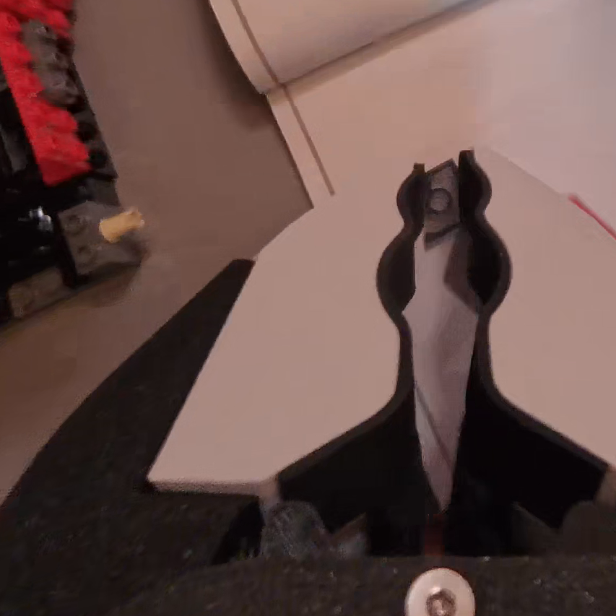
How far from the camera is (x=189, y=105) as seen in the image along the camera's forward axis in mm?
161

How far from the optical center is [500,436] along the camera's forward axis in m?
0.070

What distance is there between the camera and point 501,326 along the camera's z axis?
8.0 cm

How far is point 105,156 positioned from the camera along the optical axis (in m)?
0.162

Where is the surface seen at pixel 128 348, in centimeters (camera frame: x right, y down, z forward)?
(-4.2, 0.8, 16.7)

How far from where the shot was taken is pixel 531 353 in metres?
0.075

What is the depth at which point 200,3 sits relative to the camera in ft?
0.524

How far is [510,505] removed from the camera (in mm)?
137

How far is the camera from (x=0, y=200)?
0.537 ft

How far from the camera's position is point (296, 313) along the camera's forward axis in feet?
0.292
